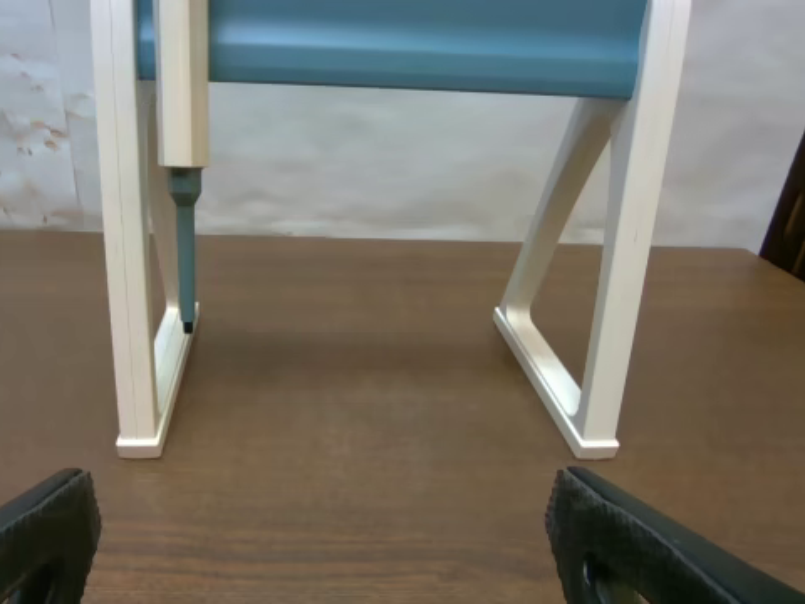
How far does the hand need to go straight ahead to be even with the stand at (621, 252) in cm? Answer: 19.9 centimeters
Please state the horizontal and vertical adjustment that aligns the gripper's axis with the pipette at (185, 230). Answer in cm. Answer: left by 10.7 centimeters, then down by 6.8 centimeters
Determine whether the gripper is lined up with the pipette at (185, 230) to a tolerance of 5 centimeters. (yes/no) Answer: no
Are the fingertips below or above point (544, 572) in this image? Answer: above
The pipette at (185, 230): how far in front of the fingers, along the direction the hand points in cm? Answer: 30.7 centimeters
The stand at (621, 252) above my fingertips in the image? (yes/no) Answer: yes
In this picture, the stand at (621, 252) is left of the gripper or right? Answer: right
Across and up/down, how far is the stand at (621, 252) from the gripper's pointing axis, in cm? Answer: right by 15.4 centimeters, then down by 3.8 centimeters
